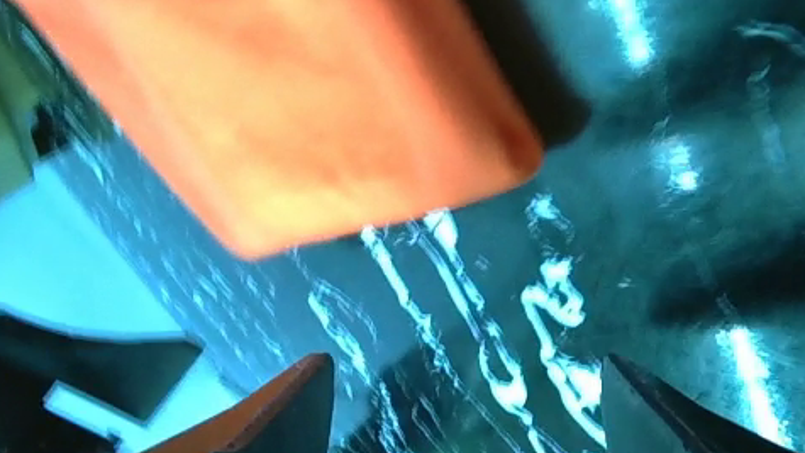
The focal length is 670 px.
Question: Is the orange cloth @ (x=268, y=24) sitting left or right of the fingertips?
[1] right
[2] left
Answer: [2]

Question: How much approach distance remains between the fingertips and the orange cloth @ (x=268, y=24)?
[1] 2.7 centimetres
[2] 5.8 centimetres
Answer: [2]

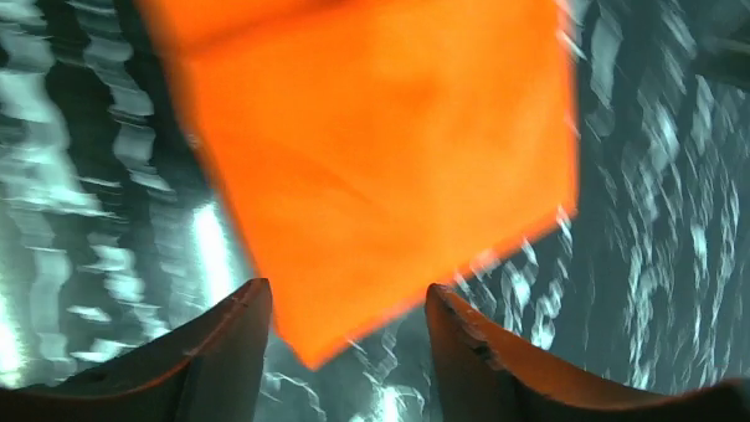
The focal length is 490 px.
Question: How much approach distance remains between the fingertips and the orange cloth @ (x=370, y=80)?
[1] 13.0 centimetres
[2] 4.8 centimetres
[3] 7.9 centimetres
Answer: [1]

